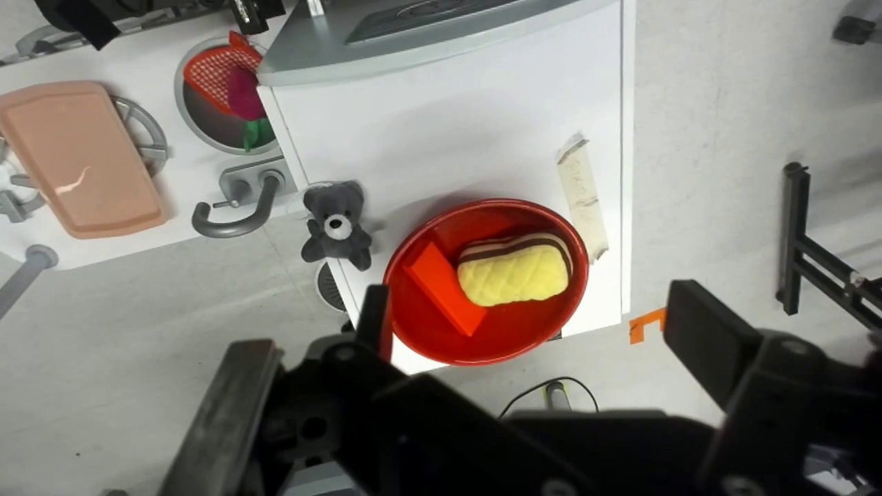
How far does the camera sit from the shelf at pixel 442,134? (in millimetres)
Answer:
Depth: 371 millimetres.
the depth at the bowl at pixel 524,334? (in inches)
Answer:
It's about 16.6 inches away.
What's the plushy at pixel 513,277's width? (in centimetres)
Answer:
Roughly 4.9 centimetres.
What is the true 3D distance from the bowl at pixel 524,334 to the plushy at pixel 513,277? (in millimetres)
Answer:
Around 67 millimetres.
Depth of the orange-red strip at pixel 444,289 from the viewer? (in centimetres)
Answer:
The camera is 40.9 centimetres from the orange-red strip at pixel 444,289.
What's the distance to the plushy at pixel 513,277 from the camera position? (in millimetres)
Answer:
Somewhere near 379 millimetres.
